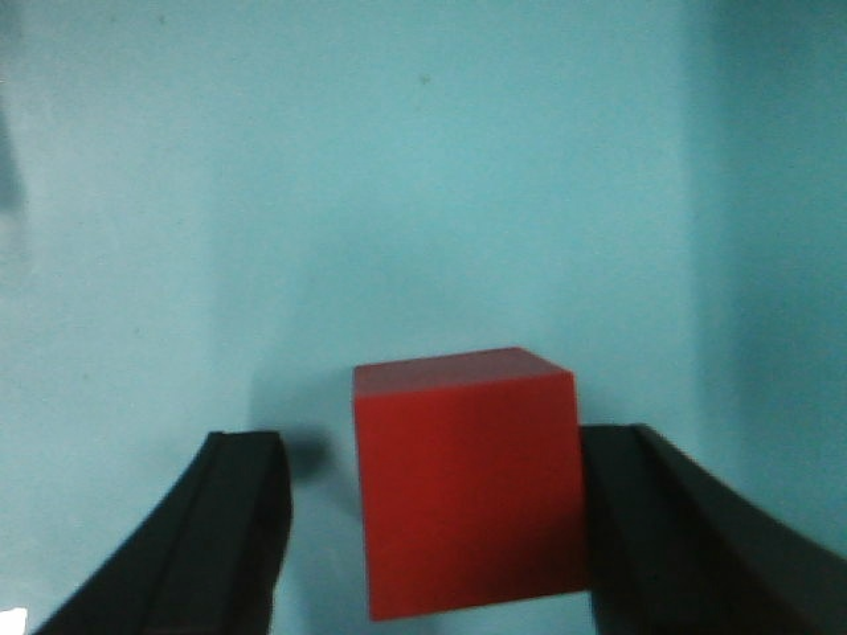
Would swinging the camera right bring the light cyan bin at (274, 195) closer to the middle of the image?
No.
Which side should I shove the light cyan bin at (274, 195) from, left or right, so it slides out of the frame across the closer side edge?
Right.
